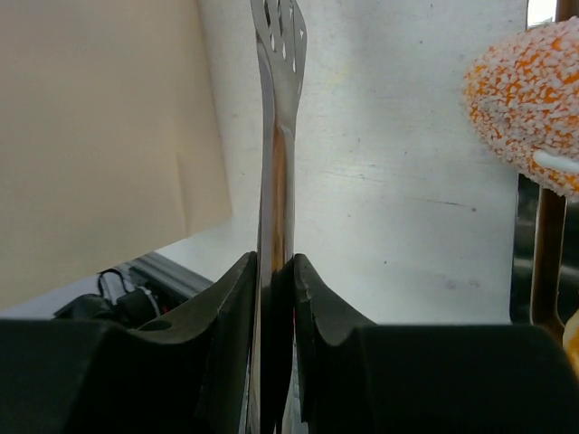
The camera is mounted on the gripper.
pixel column 259, row 96 observed depth - 29.3 centimeters
real distance pixel column 426, row 316 to pixel column 458, row 293 - 3.3 centimeters
pixel column 458, row 293 z distance from camera - 23.0 centimeters
pixel column 426, row 316 z distance from camera - 25.3 centimeters
proximity winner pixel column 434, row 306 vs pixel column 516, row 288 - pixel column 516, row 288
